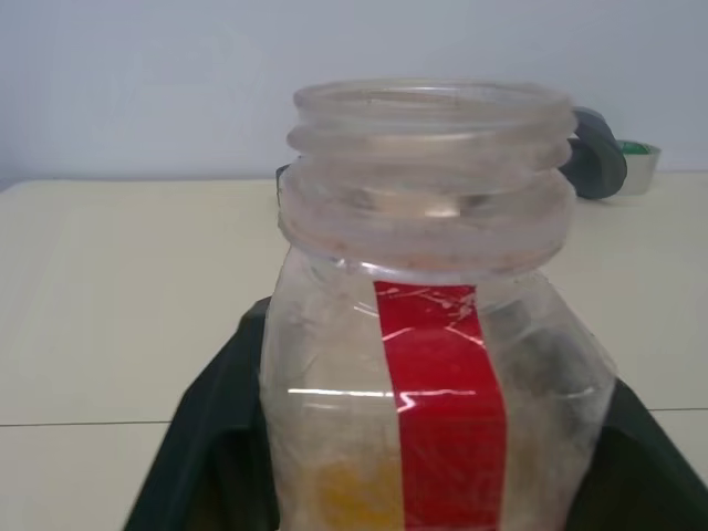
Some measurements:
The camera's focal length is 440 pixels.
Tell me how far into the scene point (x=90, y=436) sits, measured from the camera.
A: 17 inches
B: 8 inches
B: 8 inches
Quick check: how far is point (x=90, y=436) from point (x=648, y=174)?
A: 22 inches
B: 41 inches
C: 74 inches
A: 22 inches
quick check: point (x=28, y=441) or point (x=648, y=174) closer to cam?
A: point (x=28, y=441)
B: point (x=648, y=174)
A: point (x=28, y=441)
